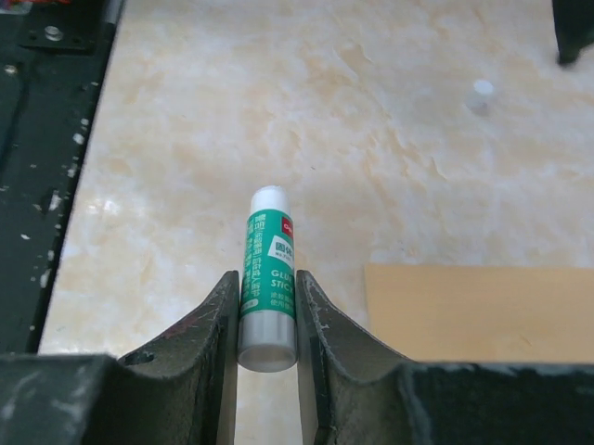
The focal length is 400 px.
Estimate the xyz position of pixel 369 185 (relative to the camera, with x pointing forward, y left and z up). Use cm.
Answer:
(34.9, -6.2, 3.2)

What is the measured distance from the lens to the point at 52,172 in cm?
32.1

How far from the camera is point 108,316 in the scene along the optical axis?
280 millimetres

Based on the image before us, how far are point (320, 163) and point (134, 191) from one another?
6.27 inches

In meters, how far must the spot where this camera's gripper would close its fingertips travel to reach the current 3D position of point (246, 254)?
0.013

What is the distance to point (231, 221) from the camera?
0.321 metres

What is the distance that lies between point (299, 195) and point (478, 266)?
156 millimetres

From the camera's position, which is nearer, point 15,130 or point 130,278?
point 130,278

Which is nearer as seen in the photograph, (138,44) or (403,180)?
(403,180)

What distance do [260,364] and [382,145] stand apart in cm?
28.6

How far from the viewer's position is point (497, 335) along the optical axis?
304 mm

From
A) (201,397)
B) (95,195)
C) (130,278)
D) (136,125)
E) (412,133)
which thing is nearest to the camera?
(201,397)

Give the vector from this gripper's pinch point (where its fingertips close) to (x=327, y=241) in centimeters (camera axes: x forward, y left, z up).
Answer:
(17.4, -3.4, 0.6)

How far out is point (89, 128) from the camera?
0.345 m

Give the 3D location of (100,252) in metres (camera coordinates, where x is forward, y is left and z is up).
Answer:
(0.299, 0.150, -0.023)

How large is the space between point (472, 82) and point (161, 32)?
32.2cm

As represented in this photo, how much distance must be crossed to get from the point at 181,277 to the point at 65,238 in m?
0.099

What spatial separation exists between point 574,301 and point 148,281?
13.06 inches

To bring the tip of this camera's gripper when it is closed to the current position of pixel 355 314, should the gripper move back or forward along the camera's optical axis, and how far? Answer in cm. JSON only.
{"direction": "forward", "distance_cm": 15.1}

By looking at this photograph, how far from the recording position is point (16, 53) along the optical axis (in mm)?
365

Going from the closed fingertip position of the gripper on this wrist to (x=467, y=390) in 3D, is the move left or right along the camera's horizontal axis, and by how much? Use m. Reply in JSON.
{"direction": "right", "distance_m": 0.024}

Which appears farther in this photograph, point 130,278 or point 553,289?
point 553,289

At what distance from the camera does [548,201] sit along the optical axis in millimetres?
362

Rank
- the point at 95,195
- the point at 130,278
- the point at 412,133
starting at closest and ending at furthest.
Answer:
the point at 130,278, the point at 95,195, the point at 412,133

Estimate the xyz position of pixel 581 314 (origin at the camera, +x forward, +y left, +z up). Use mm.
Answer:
(318, -221, -72)

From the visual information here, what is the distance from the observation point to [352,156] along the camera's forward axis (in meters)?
0.361

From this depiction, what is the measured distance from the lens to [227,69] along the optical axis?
0.390m
